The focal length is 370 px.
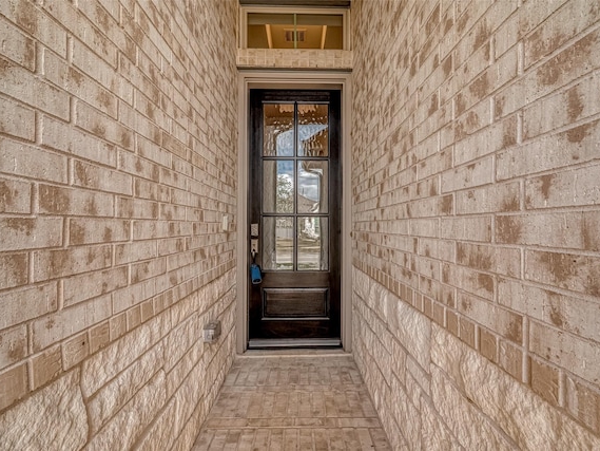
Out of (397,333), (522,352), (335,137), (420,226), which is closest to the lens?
(522,352)

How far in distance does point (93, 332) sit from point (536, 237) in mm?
1070

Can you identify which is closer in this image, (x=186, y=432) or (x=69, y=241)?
(x=69, y=241)

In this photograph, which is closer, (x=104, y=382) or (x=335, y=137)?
(x=104, y=382)

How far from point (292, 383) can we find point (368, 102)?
198 cm

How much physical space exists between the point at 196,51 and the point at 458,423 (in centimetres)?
196

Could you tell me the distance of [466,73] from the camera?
1.05 m

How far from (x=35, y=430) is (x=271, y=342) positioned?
2.63m

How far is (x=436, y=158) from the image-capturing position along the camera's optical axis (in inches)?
49.8

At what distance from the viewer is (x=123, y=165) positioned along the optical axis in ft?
3.70

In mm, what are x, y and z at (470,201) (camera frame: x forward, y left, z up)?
(1021, -479, 68)

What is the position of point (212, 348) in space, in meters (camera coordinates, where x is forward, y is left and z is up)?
(2.26, 0.53, -0.74)

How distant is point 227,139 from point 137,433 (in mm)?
1973

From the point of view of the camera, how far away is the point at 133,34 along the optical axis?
1.19 m

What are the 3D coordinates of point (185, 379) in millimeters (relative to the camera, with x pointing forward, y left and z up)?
(1717, 530, -711)

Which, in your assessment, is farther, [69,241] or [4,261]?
[69,241]

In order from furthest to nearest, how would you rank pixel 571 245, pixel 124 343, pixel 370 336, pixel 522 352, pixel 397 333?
pixel 370 336
pixel 397 333
pixel 124 343
pixel 522 352
pixel 571 245

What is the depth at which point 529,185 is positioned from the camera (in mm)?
767

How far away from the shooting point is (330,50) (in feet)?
10.2

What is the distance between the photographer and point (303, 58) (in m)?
3.09

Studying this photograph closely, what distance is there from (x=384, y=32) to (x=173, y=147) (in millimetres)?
1317

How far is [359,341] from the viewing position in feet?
8.98

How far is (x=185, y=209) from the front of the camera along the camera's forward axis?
1.70 m
